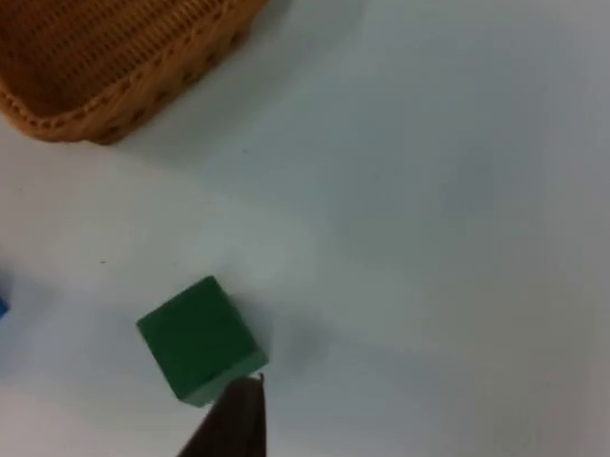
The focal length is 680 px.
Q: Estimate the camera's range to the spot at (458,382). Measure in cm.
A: 38.8
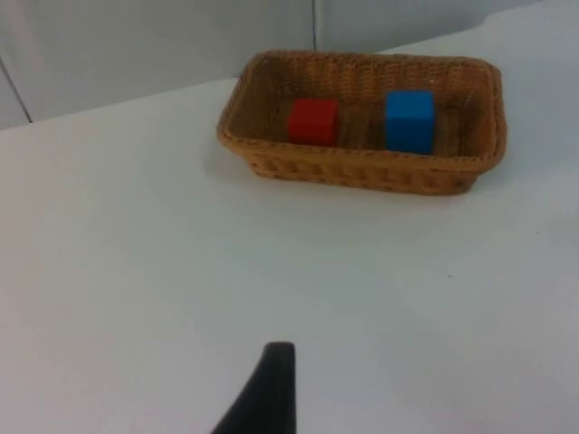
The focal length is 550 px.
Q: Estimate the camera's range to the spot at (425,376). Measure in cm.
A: 44.6
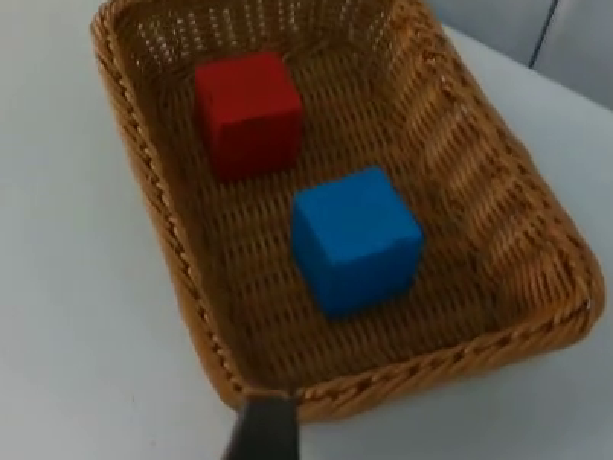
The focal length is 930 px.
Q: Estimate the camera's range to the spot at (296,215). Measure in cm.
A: 47.7
